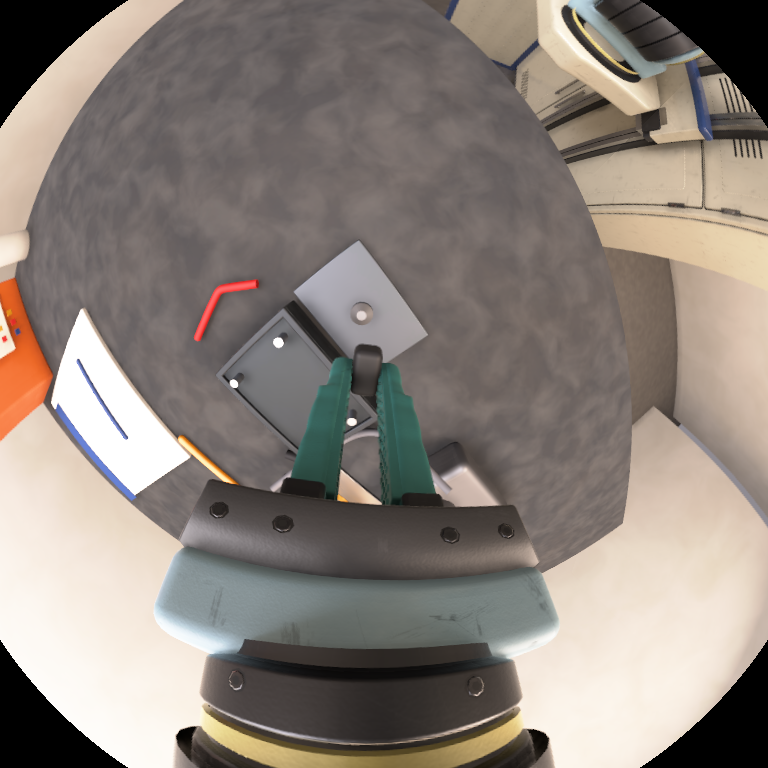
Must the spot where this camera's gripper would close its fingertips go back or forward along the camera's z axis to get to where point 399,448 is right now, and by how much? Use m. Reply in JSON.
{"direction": "back", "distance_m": 0.072}

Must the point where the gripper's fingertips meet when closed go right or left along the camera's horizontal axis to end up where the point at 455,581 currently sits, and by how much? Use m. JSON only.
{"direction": "right", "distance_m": 0.026}

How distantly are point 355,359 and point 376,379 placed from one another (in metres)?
0.016

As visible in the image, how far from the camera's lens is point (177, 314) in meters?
0.278

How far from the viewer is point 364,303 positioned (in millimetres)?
277

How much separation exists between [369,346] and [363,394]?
2.7 centimetres

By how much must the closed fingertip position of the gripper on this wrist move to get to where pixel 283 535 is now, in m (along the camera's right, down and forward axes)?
(-0.009, 0.038, -0.119)

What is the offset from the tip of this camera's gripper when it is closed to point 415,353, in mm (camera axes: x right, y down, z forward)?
(48, -29, 153)

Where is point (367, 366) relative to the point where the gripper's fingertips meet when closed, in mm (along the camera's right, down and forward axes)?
(3, -3, -19)

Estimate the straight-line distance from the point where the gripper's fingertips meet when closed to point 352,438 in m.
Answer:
0.211

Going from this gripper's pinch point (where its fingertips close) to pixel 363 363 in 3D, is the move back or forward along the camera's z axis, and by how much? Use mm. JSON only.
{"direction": "back", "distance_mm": 20}

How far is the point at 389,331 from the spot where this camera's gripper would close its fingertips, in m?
0.144

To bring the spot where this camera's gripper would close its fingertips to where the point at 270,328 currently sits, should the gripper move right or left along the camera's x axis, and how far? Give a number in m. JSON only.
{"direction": "left", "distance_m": 0.101}

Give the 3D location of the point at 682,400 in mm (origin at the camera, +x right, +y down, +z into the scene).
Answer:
(2564, 142, 1391)

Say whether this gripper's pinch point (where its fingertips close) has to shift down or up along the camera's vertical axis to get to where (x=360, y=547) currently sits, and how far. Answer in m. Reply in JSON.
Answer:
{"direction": "down", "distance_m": 0.040}

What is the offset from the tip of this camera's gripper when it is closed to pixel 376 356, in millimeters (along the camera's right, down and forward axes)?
(7, -8, -20)

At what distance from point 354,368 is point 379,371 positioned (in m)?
0.014

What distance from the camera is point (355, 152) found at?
21.3cm

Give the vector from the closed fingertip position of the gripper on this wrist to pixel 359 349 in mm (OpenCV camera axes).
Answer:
(-2, -12, -19)

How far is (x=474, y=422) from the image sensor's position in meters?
0.372
